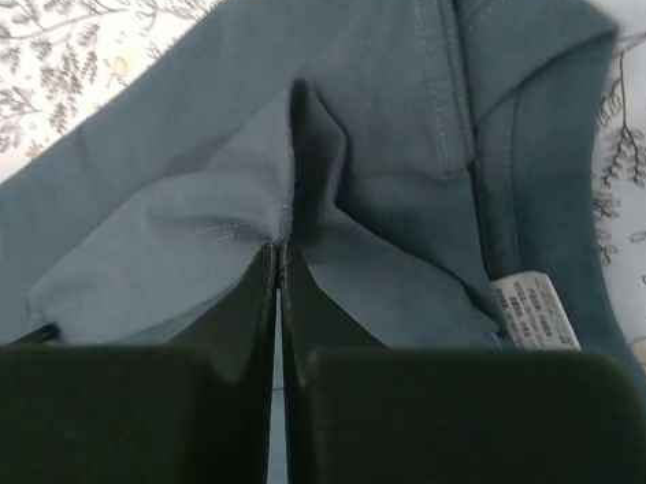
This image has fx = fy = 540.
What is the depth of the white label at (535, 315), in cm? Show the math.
Actual size: about 1.6 cm
Edges: (508, 326), (562, 305)
Apparent size = sqrt((562 - 508)^2 + (326 - 305)^2) = 58 px
Distance from the camera = focal length * actual size / apparent size = 540 * 1.6 / 58 = 14.9 cm
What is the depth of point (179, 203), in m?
0.21
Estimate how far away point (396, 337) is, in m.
0.17
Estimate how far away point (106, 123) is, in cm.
25.8
